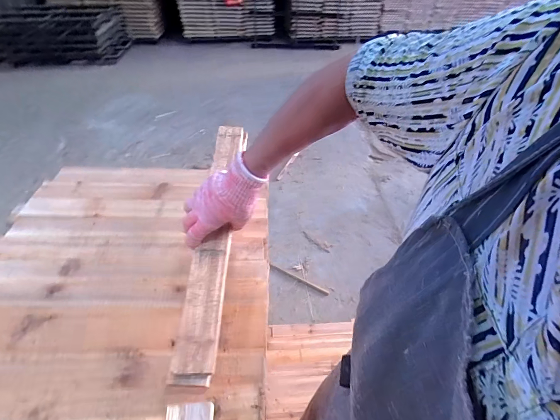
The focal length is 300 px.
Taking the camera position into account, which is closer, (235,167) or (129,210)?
(235,167)

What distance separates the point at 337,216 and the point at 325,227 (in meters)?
0.147

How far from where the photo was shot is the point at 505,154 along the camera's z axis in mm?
179

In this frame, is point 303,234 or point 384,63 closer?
point 384,63

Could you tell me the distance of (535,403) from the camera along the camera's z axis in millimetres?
132

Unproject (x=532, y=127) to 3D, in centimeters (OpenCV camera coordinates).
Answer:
(14.0, -4.6, 16.8)

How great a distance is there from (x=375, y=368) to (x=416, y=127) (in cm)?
21.1

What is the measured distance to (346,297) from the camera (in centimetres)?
172.6

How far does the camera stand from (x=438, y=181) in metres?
0.237

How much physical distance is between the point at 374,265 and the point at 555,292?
184.9cm

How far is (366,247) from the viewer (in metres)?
1.963

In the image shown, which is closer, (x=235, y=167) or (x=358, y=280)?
(x=235, y=167)

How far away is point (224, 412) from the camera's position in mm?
388

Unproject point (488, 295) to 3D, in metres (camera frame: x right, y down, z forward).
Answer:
(0.109, 0.045, 0.159)

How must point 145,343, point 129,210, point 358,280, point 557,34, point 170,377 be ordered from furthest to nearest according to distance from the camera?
point 358,280
point 129,210
point 145,343
point 170,377
point 557,34

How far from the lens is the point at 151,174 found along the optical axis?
2.345 ft

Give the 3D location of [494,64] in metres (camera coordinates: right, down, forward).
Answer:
(0.142, -0.097, 0.201)

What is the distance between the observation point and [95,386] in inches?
15.94

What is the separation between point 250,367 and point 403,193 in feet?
7.422

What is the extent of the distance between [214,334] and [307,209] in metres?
1.858

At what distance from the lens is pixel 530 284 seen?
0.142m

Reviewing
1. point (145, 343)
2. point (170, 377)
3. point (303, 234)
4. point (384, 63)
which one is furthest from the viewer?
point (303, 234)

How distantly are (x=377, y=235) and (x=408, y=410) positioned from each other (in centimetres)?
192.1
